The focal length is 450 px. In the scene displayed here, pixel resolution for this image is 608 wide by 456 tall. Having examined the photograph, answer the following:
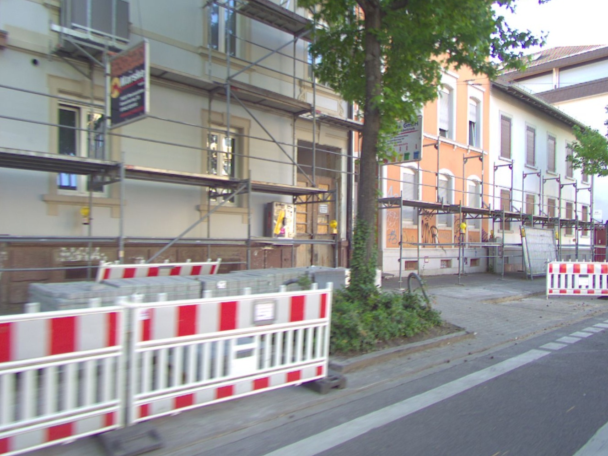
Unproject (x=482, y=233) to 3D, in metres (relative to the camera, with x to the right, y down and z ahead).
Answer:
(7.42, 0.22, 19.55)

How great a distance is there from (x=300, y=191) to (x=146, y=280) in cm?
593

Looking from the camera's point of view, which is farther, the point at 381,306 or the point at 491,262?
the point at 491,262

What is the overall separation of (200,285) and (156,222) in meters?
3.40

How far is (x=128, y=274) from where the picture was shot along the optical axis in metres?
6.68

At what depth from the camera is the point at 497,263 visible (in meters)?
19.5

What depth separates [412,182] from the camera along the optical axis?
53.8 feet

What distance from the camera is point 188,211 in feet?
32.9

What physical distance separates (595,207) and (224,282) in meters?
30.2

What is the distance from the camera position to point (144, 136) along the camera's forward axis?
818 centimetres

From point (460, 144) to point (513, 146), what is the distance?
15.7ft

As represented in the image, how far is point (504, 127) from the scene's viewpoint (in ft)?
69.5

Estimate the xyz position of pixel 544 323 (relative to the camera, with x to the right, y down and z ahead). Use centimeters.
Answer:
(453, 174, 889)

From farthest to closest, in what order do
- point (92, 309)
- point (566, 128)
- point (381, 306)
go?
point (566, 128) → point (381, 306) → point (92, 309)

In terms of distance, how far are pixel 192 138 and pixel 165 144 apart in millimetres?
690

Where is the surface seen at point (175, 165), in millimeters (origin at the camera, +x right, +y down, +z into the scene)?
(-2807, -1309, 9797)

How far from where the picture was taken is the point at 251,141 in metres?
11.2

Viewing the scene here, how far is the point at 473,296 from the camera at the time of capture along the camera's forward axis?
37.5ft

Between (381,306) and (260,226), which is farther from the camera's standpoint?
(260,226)

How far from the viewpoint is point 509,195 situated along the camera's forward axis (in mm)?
18450

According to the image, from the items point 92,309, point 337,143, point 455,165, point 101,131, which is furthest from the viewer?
point 455,165

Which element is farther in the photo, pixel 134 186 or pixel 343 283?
pixel 134 186

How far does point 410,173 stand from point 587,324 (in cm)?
834
